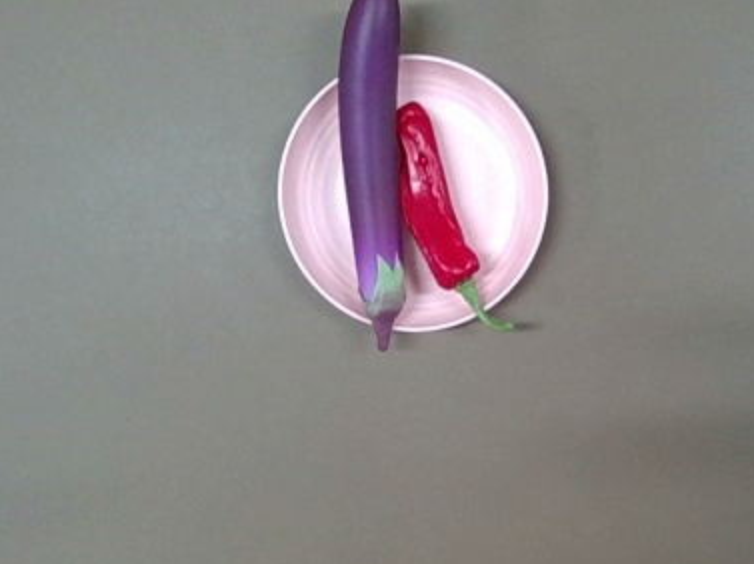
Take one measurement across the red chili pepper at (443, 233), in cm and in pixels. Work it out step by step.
True size ≈ 14.9 cm
Edge pixels: (398, 122), (476, 315)
Size in the image = √((476 − 398)² + (315 − 122)²) = 208 px
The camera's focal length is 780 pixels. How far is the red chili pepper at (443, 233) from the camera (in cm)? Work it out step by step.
Depth = focal length × true size / size in the image = 780 × 14.9 / 208 = 55.9 cm
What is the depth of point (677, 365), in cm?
60.6
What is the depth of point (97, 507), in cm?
63.8
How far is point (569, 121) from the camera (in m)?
0.578
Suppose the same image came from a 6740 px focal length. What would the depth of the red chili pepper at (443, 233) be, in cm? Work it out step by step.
Depth = focal length × true size / size in the image = 6740 × 14.9 / 208 = 482.8 cm
